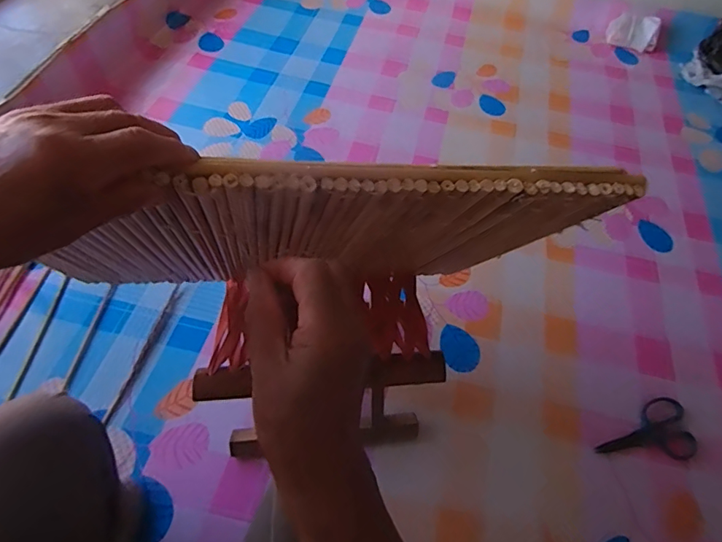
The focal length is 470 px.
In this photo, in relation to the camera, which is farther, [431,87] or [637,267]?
[431,87]

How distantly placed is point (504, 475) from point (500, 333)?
0.253 meters

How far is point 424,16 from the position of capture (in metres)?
1.382

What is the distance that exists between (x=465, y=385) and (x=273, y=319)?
60.9 centimetres

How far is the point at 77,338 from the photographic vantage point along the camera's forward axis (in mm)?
821

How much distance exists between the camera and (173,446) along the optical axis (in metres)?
0.744

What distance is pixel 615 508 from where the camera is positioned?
2.232 feet

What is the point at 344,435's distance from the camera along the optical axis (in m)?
0.264

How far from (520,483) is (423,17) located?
1276mm

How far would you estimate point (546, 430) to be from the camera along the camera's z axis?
0.760 meters

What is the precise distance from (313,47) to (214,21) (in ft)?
0.952

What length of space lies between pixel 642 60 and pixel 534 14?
349 mm

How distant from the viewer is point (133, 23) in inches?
45.68

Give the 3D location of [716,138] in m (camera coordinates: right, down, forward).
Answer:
(0.903, -0.334, 1.117)

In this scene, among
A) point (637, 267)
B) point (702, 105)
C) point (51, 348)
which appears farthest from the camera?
point (702, 105)

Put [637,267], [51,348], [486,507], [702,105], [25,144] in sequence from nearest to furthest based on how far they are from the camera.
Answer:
[25,144] < [486,507] < [51,348] < [637,267] < [702,105]

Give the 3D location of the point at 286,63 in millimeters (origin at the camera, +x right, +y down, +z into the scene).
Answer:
(-194, -550, 1234)

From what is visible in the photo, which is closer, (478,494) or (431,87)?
(478,494)

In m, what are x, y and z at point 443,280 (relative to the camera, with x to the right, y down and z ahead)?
(0.163, 0.017, 0.915)

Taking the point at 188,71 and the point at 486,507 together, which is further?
the point at 188,71

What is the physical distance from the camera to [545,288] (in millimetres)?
921

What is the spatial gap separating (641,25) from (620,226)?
2.366ft

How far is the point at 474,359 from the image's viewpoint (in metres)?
0.829
